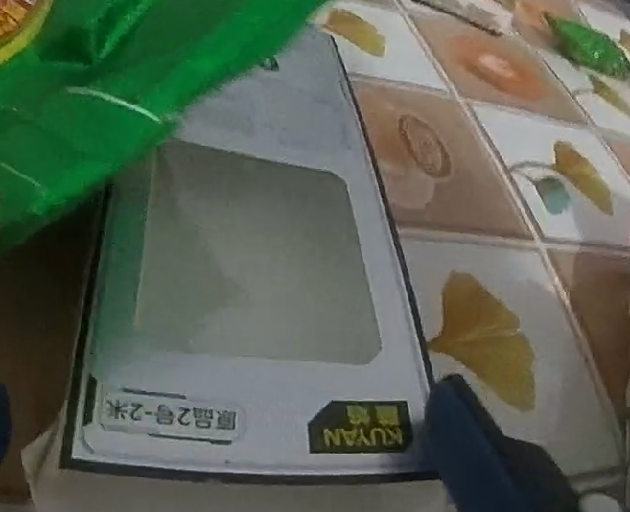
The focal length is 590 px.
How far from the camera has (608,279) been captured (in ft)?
0.760

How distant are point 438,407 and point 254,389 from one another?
1.45 inches

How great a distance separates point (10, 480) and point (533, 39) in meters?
0.426

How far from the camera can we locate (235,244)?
14.3cm

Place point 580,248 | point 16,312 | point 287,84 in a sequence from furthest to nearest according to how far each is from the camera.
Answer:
point 580,248, point 287,84, point 16,312

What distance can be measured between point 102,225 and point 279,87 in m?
0.089

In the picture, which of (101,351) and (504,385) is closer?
(101,351)

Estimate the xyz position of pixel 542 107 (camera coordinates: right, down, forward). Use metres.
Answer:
(0.135, -0.083, 0.320)

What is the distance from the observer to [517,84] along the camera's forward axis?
12.96 inches

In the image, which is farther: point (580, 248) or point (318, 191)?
point (580, 248)

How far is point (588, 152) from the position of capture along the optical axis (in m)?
0.301

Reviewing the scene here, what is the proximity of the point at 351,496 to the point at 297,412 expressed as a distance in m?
0.029

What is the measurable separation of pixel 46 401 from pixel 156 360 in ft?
0.136

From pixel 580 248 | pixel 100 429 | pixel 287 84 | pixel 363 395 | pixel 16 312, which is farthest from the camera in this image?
pixel 580 248

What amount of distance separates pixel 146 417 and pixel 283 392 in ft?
0.091

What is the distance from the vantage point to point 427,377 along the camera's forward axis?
129 mm

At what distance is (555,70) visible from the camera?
0.371 metres

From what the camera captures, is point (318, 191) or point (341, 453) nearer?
point (341, 453)

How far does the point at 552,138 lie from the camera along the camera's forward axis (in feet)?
0.978

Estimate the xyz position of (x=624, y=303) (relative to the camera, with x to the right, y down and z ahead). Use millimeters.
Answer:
(131, 20, 224)

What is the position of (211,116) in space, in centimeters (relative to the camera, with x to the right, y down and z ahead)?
(-3.1, -4.3, 17.7)

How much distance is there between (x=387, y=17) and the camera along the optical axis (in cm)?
34.0

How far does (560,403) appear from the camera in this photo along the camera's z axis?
180 millimetres
